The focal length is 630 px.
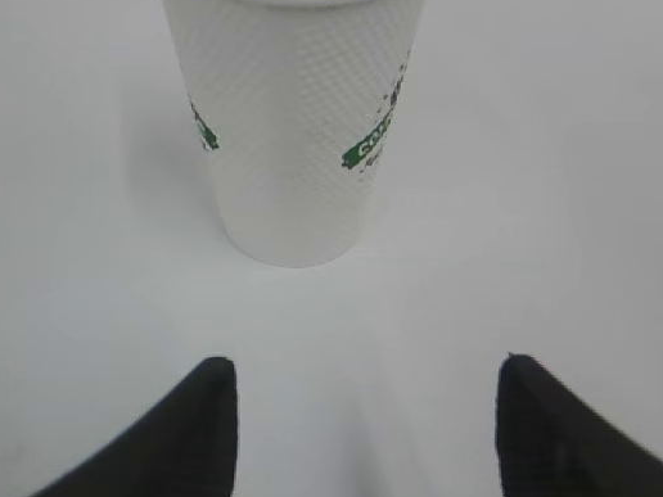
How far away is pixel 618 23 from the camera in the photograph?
371mm

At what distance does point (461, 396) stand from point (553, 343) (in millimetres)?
41

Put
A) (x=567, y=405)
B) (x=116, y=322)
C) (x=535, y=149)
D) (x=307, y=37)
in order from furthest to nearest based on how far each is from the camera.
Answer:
1. (x=535, y=149)
2. (x=116, y=322)
3. (x=307, y=37)
4. (x=567, y=405)

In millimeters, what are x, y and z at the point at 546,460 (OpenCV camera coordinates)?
(32, 31, 93)

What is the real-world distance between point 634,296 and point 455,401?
0.282ft

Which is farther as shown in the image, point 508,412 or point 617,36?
point 617,36

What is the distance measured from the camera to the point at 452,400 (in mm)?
203

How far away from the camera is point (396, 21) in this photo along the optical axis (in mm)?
161

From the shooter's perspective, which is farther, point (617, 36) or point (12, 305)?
point (617, 36)

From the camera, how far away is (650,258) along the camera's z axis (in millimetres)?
247

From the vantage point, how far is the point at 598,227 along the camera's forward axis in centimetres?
25.7

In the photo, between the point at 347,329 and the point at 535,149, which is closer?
the point at 347,329

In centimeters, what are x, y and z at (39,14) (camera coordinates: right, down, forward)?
(-15.3, -12.3, 33.8)

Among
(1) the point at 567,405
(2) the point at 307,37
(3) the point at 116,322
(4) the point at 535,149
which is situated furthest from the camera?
(4) the point at 535,149

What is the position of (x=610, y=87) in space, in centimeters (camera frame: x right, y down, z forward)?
(14.6, -8.4, 32.6)

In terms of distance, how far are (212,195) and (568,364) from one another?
0.489 feet

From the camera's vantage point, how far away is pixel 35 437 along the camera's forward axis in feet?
0.618

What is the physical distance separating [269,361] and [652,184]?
0.188 meters

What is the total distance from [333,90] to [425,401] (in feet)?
0.333

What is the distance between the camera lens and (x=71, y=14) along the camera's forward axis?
0.340m

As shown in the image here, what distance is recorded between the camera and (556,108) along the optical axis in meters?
0.311

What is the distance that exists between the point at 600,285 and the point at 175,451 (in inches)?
7.61

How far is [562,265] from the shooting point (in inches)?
9.55
